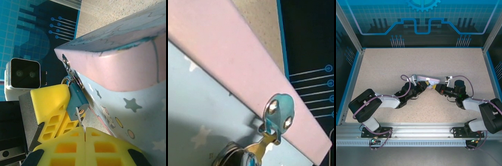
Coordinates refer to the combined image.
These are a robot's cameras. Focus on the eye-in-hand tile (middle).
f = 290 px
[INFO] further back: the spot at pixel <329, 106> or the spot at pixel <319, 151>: the spot at pixel <329, 106>
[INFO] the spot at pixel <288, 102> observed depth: 10 centimetres
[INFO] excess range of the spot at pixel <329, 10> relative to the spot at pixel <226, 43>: 65 centimetres
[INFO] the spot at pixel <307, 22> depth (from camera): 74 centimetres
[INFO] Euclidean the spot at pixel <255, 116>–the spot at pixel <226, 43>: 3 centimetres
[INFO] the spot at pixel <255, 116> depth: 9 centimetres
